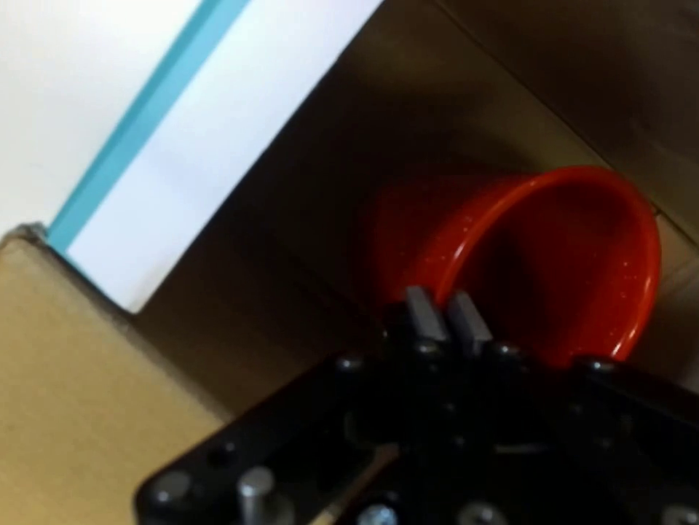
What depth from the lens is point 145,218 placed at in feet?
0.409

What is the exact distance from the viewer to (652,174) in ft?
0.806

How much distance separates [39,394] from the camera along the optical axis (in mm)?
142

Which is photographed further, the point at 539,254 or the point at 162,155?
the point at 539,254

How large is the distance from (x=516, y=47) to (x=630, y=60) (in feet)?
0.263

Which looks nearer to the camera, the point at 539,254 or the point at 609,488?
the point at 609,488

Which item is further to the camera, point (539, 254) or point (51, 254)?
point (539, 254)

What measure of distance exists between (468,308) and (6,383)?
129mm

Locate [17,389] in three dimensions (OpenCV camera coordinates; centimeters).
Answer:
(-9.0, 3.4, 14.2)

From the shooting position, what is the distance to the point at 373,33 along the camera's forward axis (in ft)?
0.897

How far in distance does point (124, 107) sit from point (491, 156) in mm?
202

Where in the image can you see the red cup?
(525,254)

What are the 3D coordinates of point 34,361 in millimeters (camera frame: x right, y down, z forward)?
(-83, 26, 139)

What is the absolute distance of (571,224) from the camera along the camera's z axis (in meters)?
0.211

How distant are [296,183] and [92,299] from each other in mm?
169

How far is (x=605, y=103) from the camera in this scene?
218mm

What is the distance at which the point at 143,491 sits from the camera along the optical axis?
8.3 centimetres

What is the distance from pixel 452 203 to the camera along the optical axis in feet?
0.591
